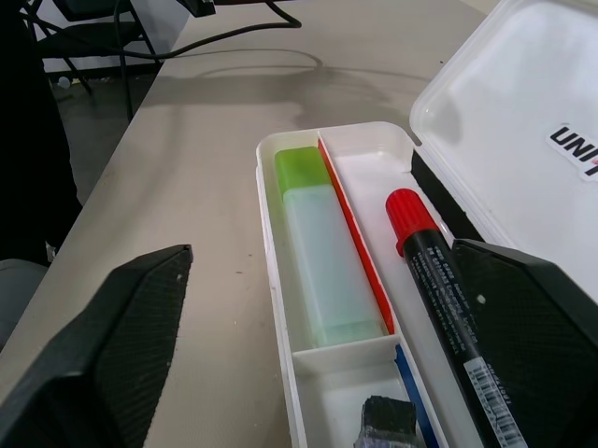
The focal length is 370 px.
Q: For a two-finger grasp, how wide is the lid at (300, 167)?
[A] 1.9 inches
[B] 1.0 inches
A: B
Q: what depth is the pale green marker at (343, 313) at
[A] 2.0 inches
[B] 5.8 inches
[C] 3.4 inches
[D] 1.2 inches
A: B
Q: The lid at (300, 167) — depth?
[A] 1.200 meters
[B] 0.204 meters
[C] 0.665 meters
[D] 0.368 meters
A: B
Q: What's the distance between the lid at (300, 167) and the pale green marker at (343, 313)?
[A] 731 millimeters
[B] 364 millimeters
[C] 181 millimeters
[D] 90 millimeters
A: D
